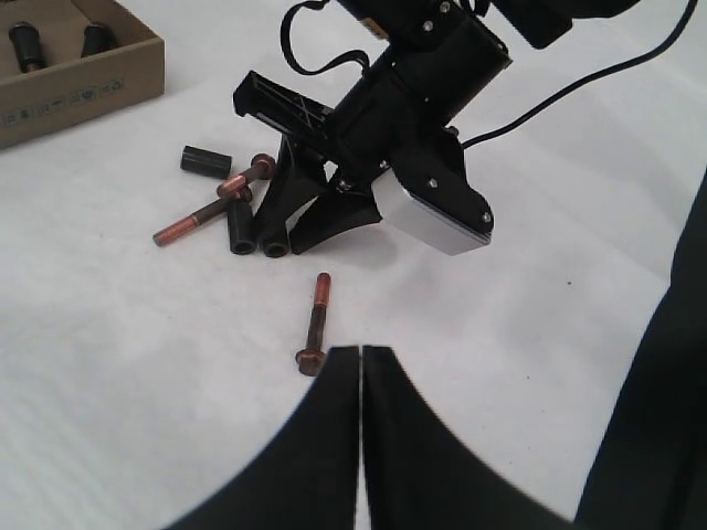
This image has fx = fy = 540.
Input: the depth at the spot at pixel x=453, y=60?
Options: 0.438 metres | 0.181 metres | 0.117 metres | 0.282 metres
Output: 0.282 metres
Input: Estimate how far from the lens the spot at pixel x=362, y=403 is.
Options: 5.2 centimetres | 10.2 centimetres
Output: 10.2 centimetres
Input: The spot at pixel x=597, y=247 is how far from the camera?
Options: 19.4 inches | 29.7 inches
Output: 19.4 inches
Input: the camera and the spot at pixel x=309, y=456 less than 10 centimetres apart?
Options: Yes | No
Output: Yes
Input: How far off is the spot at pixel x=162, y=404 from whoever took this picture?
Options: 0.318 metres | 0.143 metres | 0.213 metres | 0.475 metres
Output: 0.318 metres
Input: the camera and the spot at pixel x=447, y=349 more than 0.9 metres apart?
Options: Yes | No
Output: No
